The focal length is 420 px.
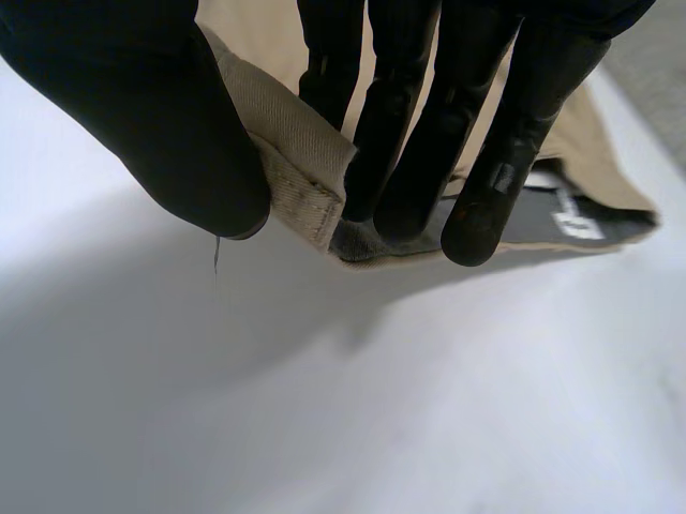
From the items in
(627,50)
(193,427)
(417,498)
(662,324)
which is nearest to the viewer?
(193,427)

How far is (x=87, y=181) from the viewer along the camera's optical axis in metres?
0.146

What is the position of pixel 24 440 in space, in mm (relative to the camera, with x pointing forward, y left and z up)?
(108, 82, -49)

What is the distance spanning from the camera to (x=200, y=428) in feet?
0.424

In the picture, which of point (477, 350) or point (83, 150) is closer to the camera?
point (83, 150)

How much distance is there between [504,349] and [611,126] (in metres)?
0.401

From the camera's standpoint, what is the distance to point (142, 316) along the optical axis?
135 millimetres

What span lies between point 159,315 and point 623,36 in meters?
0.668

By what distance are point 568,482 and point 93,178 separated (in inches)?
9.46

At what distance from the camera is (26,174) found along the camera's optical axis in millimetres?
137

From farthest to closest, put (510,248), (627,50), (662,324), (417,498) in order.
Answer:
1. (627,50)
2. (662,324)
3. (510,248)
4. (417,498)

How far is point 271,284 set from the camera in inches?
6.47

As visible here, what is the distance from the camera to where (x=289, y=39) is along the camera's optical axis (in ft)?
0.773

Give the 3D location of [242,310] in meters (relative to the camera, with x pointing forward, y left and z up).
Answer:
(0.153, 0.035, -0.020)

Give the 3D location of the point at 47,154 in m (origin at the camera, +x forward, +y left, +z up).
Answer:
(0.144, 0.100, 0.034)

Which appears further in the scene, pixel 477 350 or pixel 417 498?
pixel 477 350

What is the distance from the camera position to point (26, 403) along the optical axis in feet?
0.367

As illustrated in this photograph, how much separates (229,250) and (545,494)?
17.3 centimetres

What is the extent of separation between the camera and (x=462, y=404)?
7.22 inches

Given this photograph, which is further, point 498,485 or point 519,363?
point 519,363

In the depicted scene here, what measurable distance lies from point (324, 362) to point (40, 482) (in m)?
0.090

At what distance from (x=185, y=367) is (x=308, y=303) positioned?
0.052 metres

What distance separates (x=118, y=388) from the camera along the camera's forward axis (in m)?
0.123
